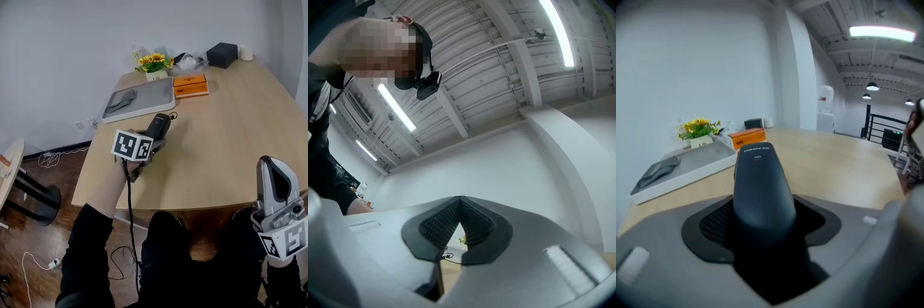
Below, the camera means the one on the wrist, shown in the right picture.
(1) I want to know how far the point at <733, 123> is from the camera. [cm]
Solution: The depth is 54.4 cm.
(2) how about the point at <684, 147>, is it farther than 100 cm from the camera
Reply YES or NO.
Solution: NO
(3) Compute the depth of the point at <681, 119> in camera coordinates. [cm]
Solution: Depth: 47.5 cm.
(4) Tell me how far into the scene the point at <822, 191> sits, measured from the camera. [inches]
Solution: It's roughly 6.3 in from the lens.
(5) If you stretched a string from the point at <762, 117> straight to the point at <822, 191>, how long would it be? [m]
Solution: I get 0.924 m.
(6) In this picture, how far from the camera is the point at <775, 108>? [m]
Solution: Depth: 1.013 m.
